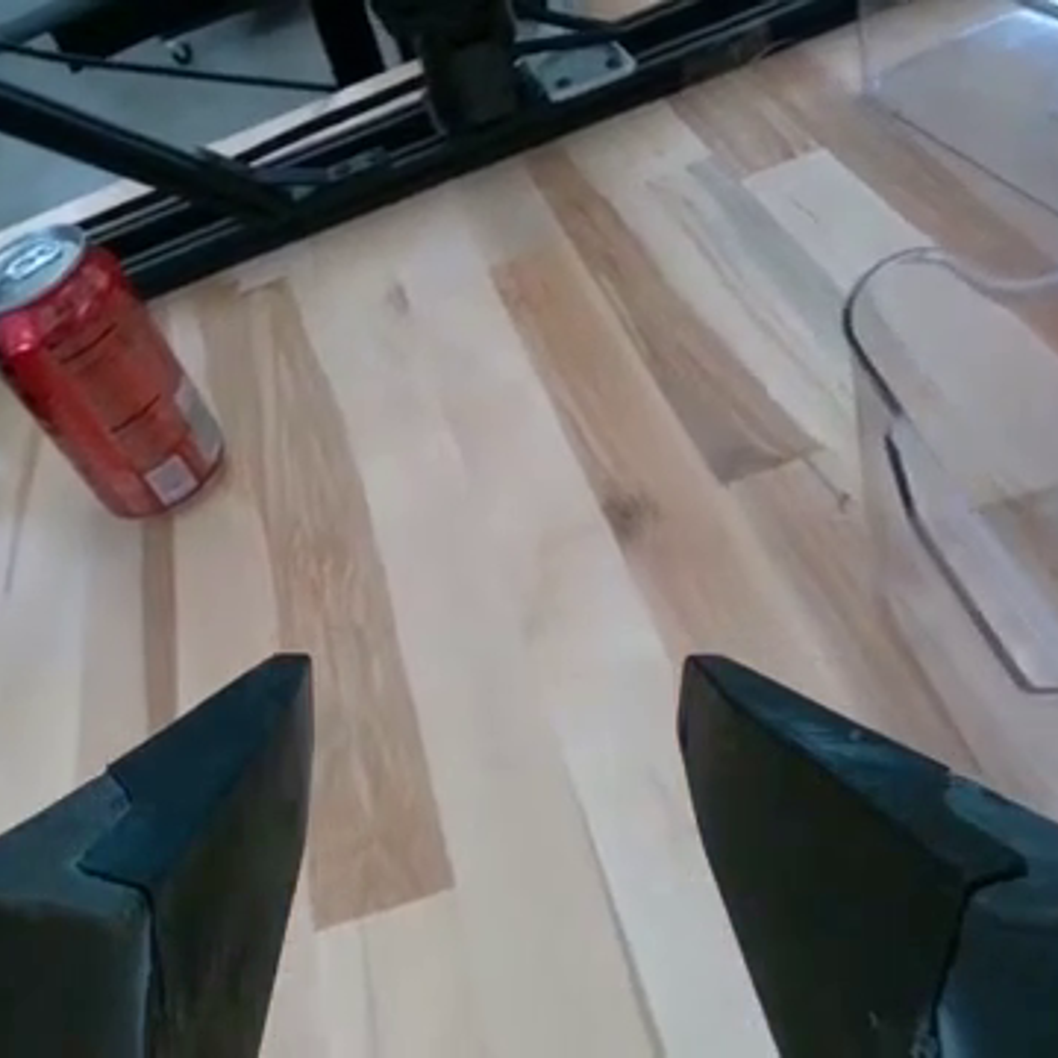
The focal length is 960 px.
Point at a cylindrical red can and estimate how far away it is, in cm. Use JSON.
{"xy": [69, 336], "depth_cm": 36.6}
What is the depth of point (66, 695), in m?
0.388
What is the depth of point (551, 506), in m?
0.374
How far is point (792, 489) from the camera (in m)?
0.345
